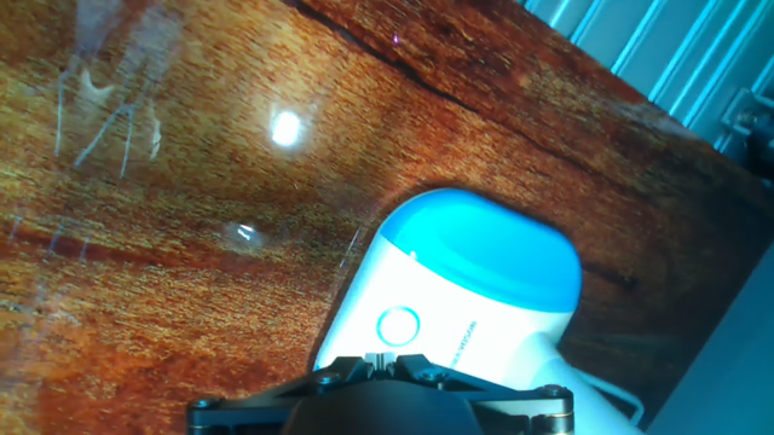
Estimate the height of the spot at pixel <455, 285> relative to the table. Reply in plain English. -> Measured up from the table, the spot at pixel <455, 285> is at 3.3 cm.
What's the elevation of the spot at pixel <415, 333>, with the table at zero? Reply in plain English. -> Relative to the table, the height of the spot at pixel <415, 333> is 3.2 cm.
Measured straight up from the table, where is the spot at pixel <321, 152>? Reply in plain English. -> Measured up from the table, the spot at pixel <321, 152> is at 0.0 cm.
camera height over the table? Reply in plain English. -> The camera is 28.7 cm above the table.
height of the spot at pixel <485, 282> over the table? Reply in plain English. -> The spot at pixel <485, 282> is 3.2 cm above the table.
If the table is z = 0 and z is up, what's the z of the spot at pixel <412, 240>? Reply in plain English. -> Relative to the table, the height of the spot at pixel <412, 240> is 2.4 cm.
